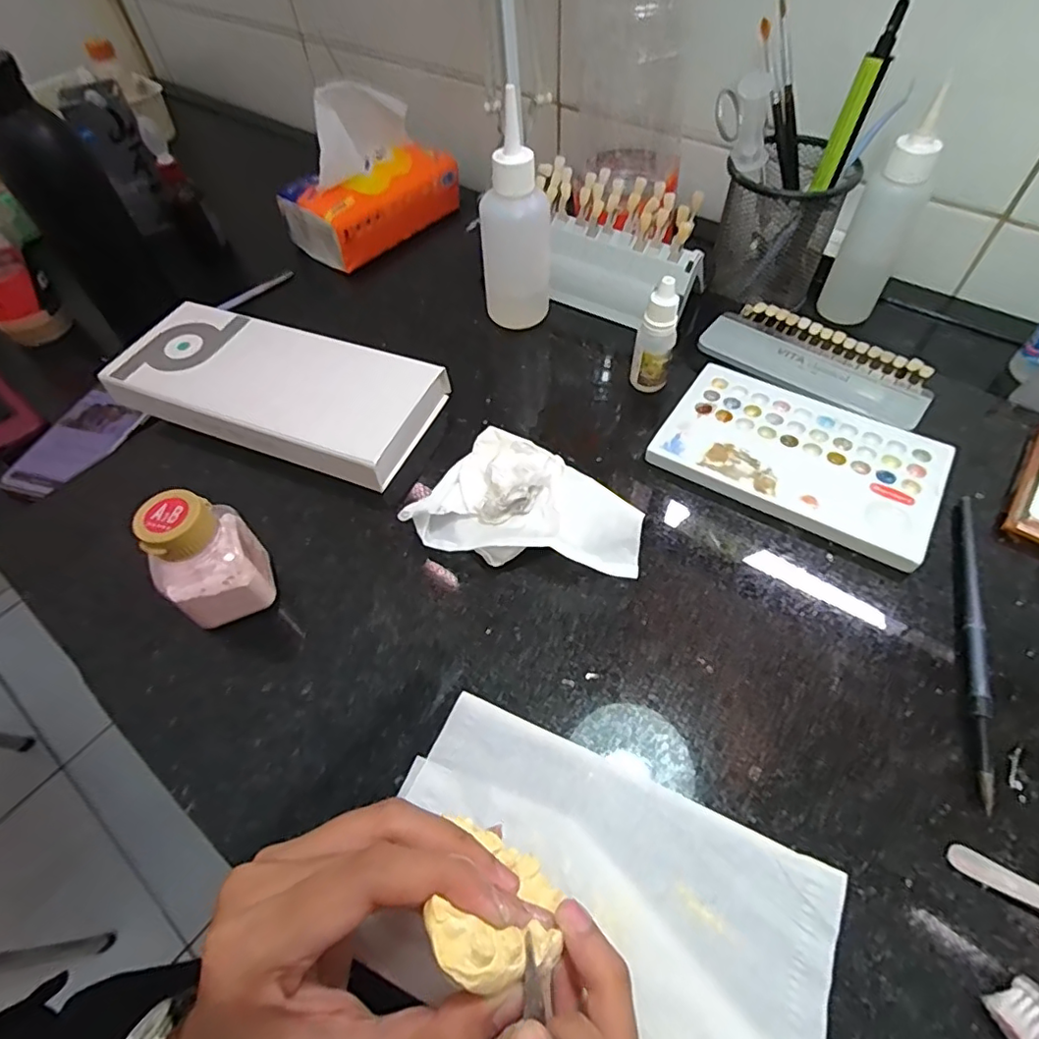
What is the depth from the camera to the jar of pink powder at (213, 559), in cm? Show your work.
Edges: (174, 488), (228, 624)
True size parallel to the image plane ≈ 7.2 cm
Size in pixels = sqrt((228 - 174)^2 + (624 - 488)^2) = 146 px
Focal length ≈ 570 px
Distance from the camera = focal length * true size / size in pixels = 570 * 7.2 / 146 = 28.1 cm
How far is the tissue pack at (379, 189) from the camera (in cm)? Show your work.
Edges: (350, 80), (350, 274)
True size parallel to the image plane ≈ 20.2 cm
Size in pixels = 274 - 80 = 194 px
Distance from the camera = focal length * true size / size in pixels = 570 * 20.2 / 194 = 59.4 cm
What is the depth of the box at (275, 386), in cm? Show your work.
Edges: (132, 343), (421, 439)
True size parallel to the image plane ≈ 20.3 cm
Size in pixels = sqrt((421 - 132)^2 + (439 - 343)^2) = 305 px
Distance from the camera = focal length * true size / size in pixels = 570 * 20.3 / 305 = 37.9 cm
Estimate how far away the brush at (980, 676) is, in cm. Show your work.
Edges: (962, 496), (988, 815)
True size parallel to the image plane ≈ 15.5 cm
Size in pixels = sqrt((988 - 962)^2 + (815 - 496)^2) = 320 px
Distance from the camera = focal length * true size / size in pixels = 570 * 15.5 / 320 = 27.6 cm
